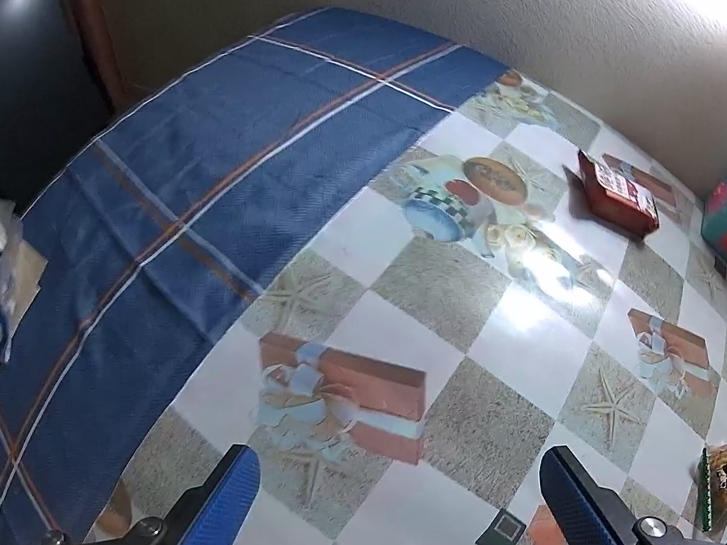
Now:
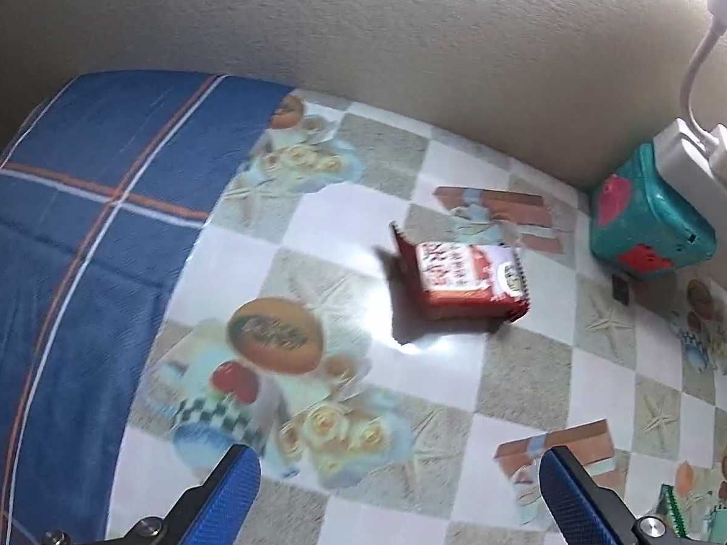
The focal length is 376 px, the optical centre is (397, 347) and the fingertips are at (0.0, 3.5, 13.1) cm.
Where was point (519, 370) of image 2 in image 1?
[648, 270]
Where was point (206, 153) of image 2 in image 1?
[453, 79]
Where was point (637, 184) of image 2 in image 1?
out of view
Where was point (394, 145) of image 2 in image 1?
[579, 121]
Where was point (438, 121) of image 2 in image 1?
[606, 119]
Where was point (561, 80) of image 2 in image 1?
[690, 106]
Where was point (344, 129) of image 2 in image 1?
[547, 100]
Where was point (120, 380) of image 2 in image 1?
[367, 162]
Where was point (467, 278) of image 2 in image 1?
[623, 191]
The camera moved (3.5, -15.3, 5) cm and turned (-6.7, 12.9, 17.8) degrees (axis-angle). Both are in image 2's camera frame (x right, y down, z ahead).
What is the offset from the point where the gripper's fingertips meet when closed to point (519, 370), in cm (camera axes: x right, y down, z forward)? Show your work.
Match in image 1: (648, 270)
Lens distortion: too large to triangulate
Estimated depth ≈ 21.7 cm
Right of the camera ≈ 7.3 cm
Down from the camera ≈ 1.4 cm
From the fingertips = (right, down, depth) - fingertips = (7.3, 1.4, 21.7) - (0.0, 3.5, 13.1) = (7.3, -2.1, 8.6) cm
If I closed now, would that point be between the fingertips? no
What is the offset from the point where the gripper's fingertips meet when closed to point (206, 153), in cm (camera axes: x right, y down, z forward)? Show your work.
Match in image 1: (453, 79)
Lens distortion: too large to triangulate
Estimated depth ≈ 20.6 cm
Right of the camera ≈ -12.9 cm
Down from the camera ≈ -13.2 cm
From the fingertips = (right, down, depth) - fingertips = (-12.9, -13.2, 20.6) - (0.0, 3.5, 13.1) = (-12.9, -16.7, 7.5) cm
If I closed now, would that point be between the fingertips? no
